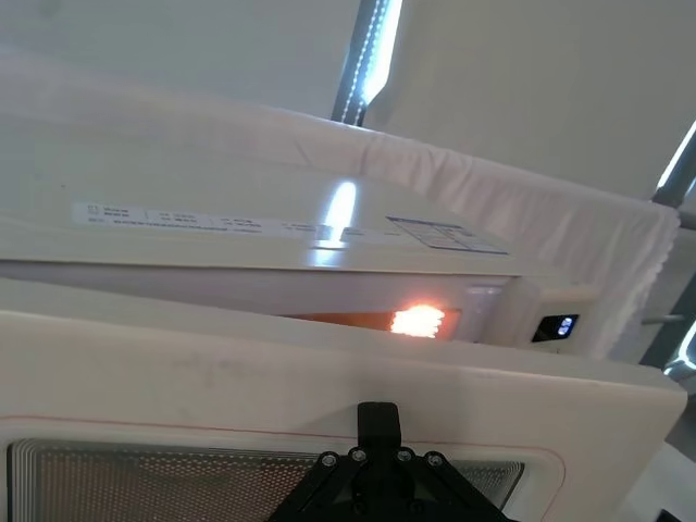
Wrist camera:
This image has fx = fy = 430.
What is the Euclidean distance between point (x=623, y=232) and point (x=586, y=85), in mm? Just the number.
352

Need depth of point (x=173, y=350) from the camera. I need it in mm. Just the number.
156

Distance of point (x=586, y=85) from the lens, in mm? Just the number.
992

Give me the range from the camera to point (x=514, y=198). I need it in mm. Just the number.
753

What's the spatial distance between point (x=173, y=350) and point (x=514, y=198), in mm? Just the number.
707

